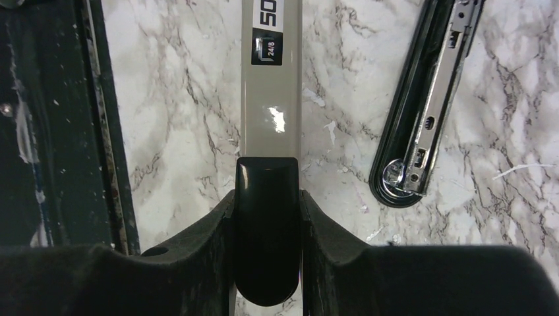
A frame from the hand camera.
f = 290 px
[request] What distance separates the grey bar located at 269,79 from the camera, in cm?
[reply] 13 centimetres
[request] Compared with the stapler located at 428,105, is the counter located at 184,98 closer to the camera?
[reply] Nope
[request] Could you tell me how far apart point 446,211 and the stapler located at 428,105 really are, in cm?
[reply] 9 centimetres
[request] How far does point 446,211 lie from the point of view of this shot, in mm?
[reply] 215 millimetres
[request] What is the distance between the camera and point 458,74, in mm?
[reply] 183 millimetres
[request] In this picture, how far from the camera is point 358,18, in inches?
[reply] 8 inches
